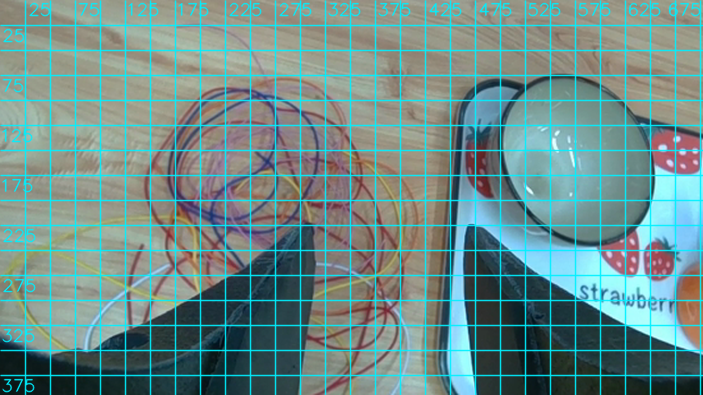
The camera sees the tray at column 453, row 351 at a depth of 39.3 cm.
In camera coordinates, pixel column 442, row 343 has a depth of 38.5 cm.
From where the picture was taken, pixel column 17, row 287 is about 34.8 cm away.
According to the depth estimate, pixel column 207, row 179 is 38.9 cm from the camera.
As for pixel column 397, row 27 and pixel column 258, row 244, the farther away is pixel column 397, row 27.
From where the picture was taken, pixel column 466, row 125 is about 43.2 cm away.
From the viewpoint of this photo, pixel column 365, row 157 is 42.1 cm away.
